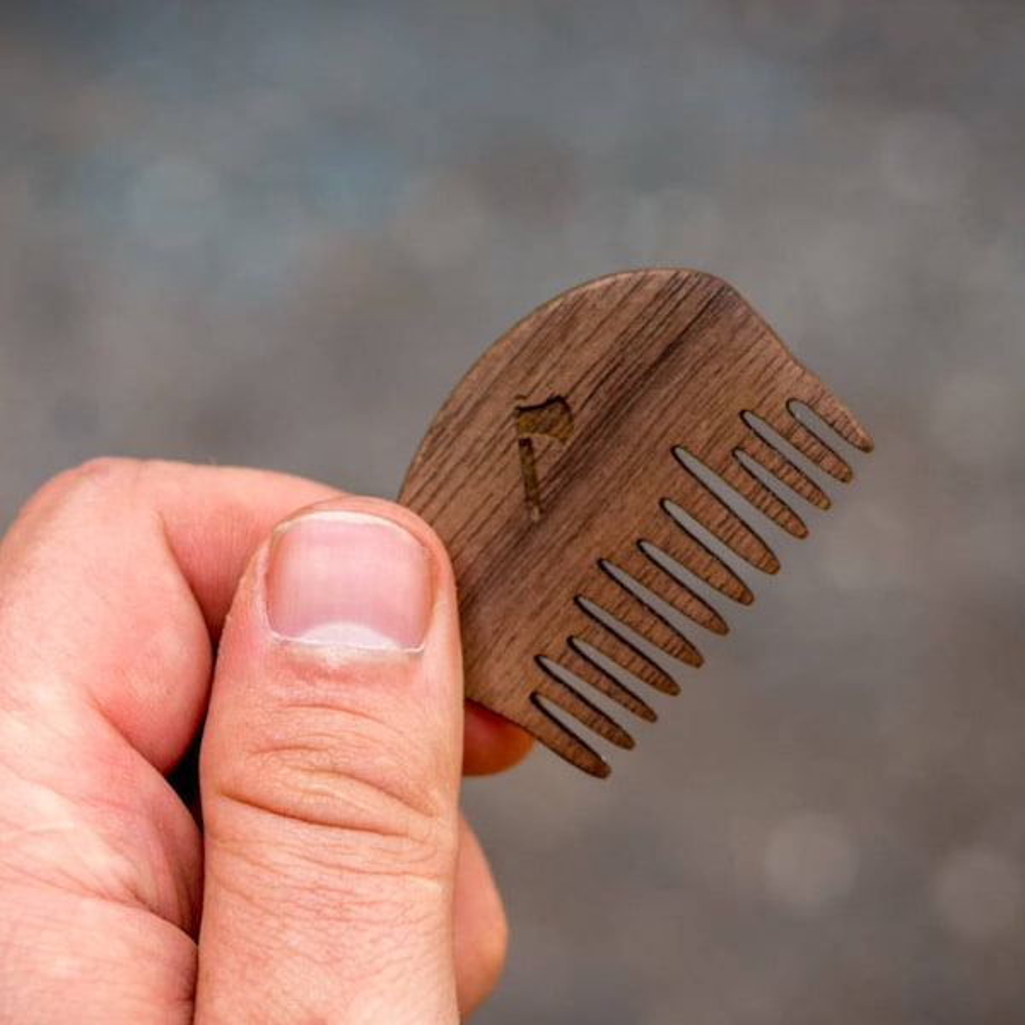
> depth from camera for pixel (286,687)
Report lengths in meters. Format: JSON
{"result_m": 0.172}
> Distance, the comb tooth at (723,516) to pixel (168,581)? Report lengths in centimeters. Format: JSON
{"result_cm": 5.6}
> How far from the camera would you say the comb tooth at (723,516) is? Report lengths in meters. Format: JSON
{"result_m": 0.188}
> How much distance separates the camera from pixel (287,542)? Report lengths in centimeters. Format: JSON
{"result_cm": 17.7}
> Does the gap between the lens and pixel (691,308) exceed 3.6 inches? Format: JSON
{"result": true}
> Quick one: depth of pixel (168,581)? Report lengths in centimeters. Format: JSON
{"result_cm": 20.2}
